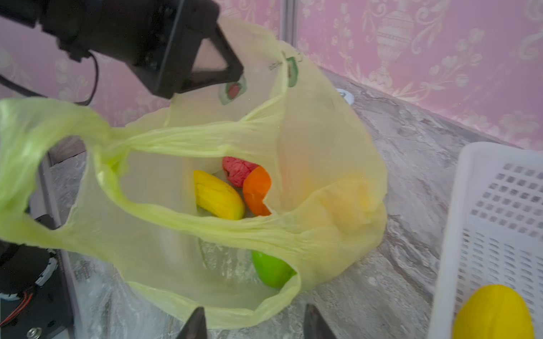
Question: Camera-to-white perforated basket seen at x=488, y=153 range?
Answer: 316 millimetres

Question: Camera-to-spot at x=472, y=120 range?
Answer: 544 millimetres

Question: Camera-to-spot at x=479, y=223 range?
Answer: 350 millimetres

